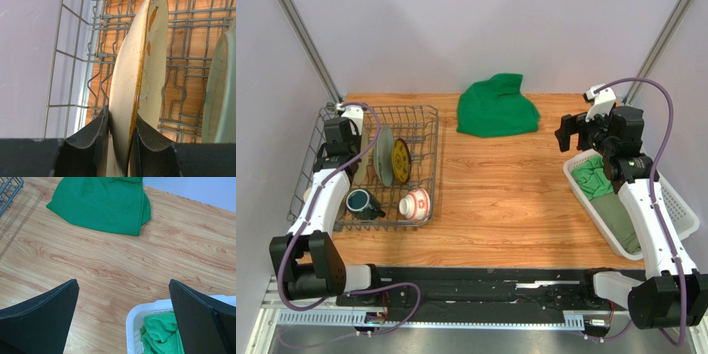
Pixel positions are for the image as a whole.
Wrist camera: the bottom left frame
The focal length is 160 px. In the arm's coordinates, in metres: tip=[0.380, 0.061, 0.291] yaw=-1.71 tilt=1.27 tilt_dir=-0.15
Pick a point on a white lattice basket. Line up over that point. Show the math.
White lattice basket: pixel (154, 306)
Going straight down, the gripper lands at: (120, 312)
Offset right in the image ≈ 0.064 m
Offset up in the image ≈ 0.001 m
Image right, in the arm's axes = (cos(yaw), sin(yaw)) = (cos(-1.71), sin(-1.71)) = (-0.139, -0.990)
Image up, in the arm's axes = (-sin(yaw), cos(yaw)) = (0.990, -0.139)
Move = offset right · image right + offset up · image up = 0.064 · (-0.139, -0.990) + 0.001 · (0.990, -0.139) = (-0.008, -0.063) m
Target = tip + move = (0.380, 0.061) + (-0.008, -0.063) = (0.372, -0.002) m
Distance to move = √((-0.008)² + (-0.063)²) = 0.064 m
Already lined up (within 0.02 m)? 0.064 ≥ 0.02, so no
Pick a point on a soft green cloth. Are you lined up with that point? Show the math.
Soft green cloth: pixel (102, 203)
Going straight down, the gripper lands at: (120, 312)
Offset right in the image ≈ -0.058 m
Offset up in the image ≈ 0.313 m
Image right, in the arm's axes = (cos(yaw), sin(yaw)) = (cos(-1.71), sin(-1.71)) = (-0.139, -0.990)
Image up, in the arm's axes = (-sin(yaw), cos(yaw)) = (0.990, -0.139)
Move = offset right · image right + offset up · image up = -0.058 · (-0.139, -0.990) + 0.313 · (0.990, -0.139) = (0.318, 0.014) m
Target = tip + move = (0.380, 0.061) + (0.318, 0.014) = (0.698, 0.075) m
Distance to move = √(0.318² + 0.014²) = 0.318 m
Lined up (within 0.02 m)? 0.318 ≥ 0.02, so no
